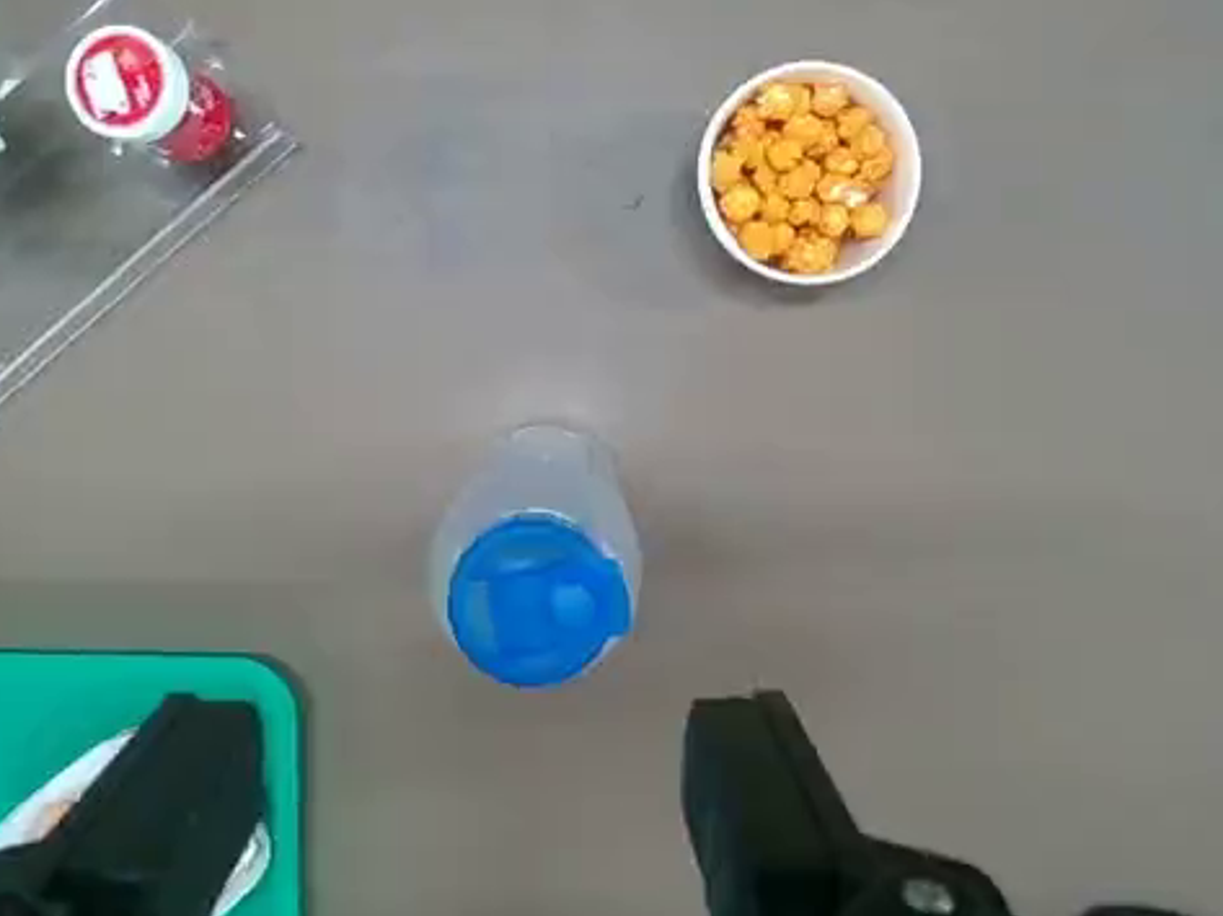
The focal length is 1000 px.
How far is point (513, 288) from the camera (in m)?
0.598
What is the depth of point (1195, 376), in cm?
59.4
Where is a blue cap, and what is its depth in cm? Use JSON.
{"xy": [539, 601], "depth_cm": 36.2}
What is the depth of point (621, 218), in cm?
59.4
